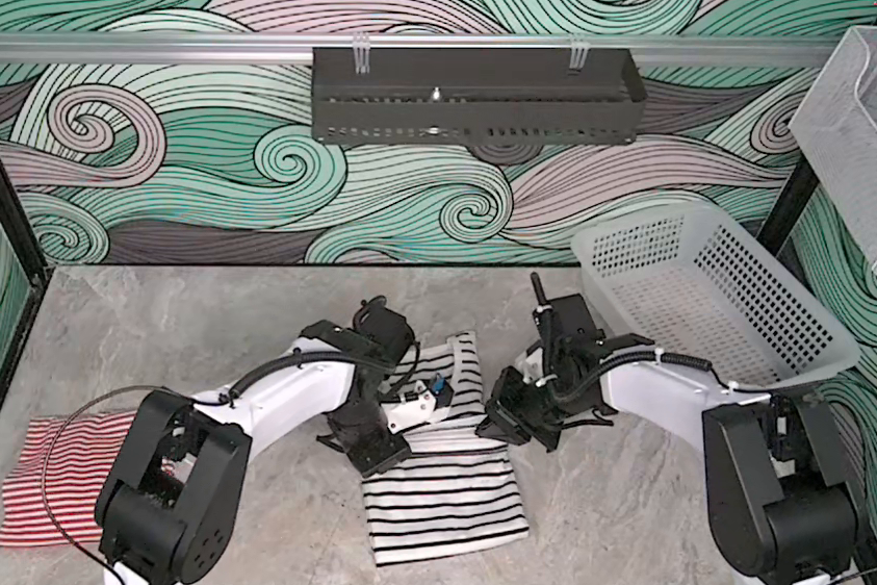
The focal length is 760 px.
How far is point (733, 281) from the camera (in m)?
1.156
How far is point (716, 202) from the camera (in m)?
1.190
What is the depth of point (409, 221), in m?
1.217
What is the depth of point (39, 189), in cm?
116.4
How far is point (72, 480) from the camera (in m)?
0.942
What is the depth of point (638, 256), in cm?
119.3
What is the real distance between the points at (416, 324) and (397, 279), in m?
0.100
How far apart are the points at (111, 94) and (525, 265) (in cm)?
68.6
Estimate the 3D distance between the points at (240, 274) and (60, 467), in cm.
42.5
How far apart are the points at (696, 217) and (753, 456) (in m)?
0.723
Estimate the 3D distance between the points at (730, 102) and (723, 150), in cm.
8.4
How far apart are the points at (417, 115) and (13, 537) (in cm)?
71.1
